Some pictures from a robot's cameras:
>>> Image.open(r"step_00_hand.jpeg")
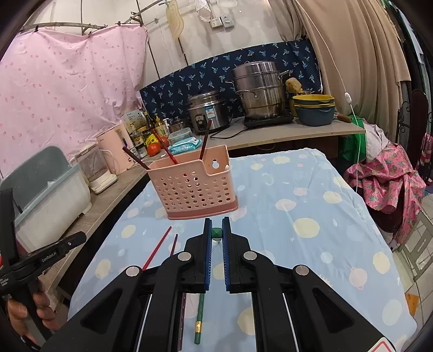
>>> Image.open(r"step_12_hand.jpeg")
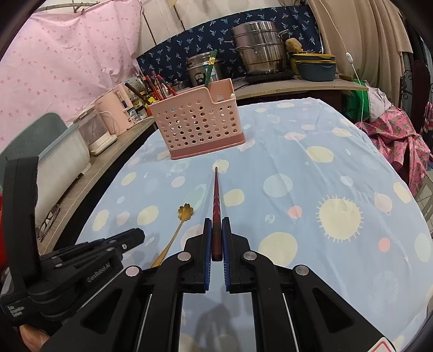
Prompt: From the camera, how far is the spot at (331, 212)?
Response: 0.182 meters

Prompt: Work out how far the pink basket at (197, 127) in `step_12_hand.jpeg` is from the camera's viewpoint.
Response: 0.353 meters

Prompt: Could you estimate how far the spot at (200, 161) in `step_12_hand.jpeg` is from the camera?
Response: 0.359 meters

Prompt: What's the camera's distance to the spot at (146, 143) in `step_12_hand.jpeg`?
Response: 0.556 meters

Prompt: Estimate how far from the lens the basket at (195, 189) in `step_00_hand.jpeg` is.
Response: 0.372 meters

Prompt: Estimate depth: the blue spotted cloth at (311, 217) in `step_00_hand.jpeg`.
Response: 0.308 meters

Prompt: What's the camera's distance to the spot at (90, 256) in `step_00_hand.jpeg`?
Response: 0.379 meters

